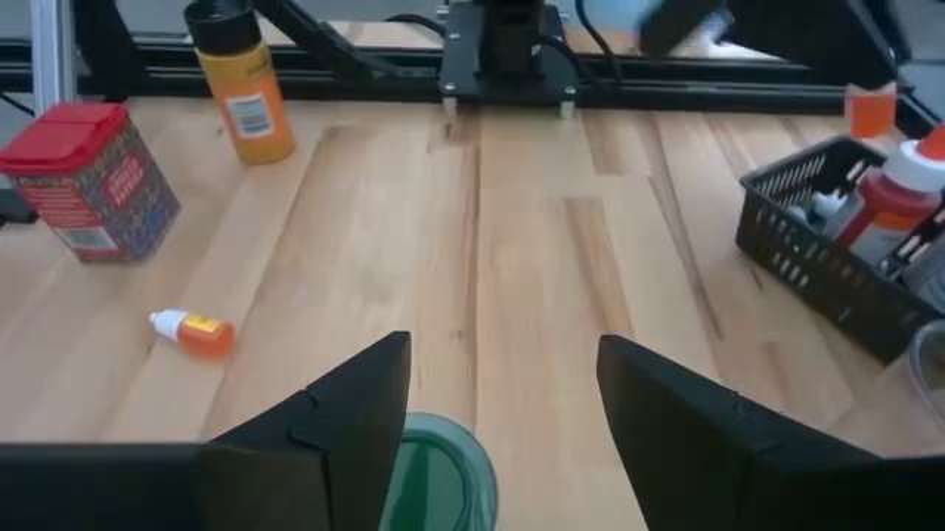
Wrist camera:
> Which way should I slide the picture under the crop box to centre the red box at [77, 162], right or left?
right
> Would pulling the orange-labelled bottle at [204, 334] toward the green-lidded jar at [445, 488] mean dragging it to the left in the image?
no
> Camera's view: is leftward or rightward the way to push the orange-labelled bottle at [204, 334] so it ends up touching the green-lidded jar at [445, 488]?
rightward
